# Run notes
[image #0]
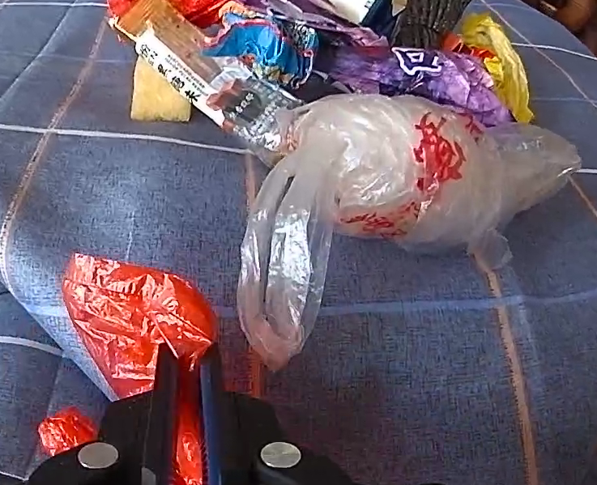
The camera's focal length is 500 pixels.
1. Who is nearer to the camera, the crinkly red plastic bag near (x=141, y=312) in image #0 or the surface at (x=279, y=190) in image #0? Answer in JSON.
{"estimate": "crinkly red plastic bag near (x=141, y=312) in image #0"}
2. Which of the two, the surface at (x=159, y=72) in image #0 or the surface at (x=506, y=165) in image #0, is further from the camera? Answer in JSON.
{"estimate": "surface at (x=159, y=72) in image #0"}
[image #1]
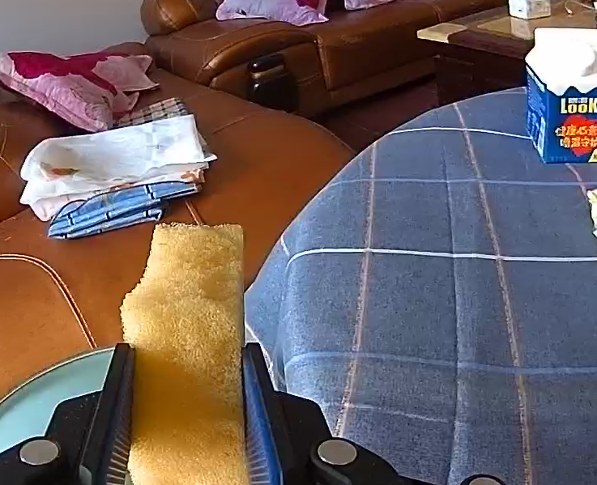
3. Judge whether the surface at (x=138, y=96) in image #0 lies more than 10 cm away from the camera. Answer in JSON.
{"estimate": true}
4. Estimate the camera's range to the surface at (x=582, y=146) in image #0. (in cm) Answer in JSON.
{"estimate_cm": 28.0}
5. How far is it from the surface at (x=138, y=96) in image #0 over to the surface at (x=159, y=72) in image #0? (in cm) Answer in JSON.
{"estimate_cm": 2.3}
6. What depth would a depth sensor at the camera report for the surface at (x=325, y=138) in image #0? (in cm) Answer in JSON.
{"estimate_cm": 16.0}
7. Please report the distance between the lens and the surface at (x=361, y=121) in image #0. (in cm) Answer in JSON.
{"estimate_cm": 15.9}
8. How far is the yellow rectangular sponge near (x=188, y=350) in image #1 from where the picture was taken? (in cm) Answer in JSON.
{"estimate_cm": 11.4}
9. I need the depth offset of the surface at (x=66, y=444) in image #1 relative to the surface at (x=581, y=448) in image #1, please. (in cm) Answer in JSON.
{"estimate_cm": -11.4}
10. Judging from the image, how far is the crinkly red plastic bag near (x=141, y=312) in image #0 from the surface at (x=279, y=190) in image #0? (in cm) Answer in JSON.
{"estimate_cm": 5.6}
